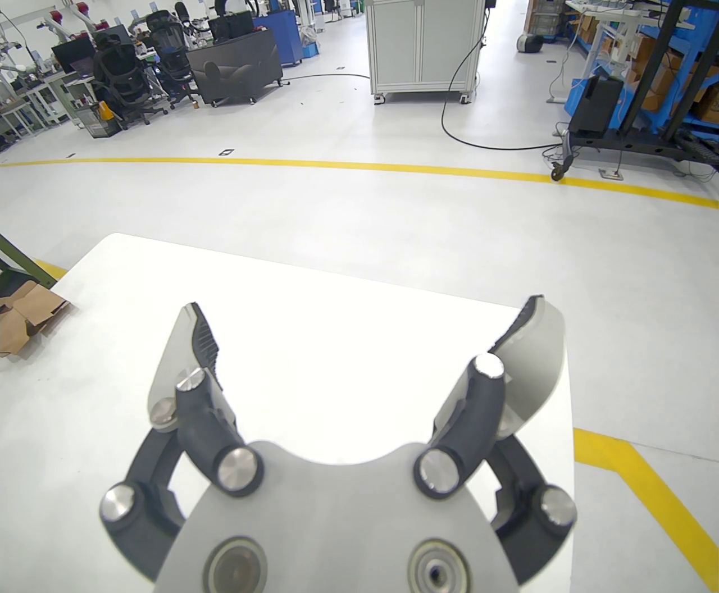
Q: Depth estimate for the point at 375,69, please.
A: ~7 feet.
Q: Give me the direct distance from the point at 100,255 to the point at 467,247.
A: ~4 feet.
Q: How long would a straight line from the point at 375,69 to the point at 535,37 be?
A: ~10 feet.
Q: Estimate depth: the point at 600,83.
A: ~4 feet.
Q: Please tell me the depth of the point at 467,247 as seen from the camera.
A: ~4 feet.
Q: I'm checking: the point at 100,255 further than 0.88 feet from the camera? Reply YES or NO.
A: YES.
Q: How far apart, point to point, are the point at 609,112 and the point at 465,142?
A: ~3 feet.
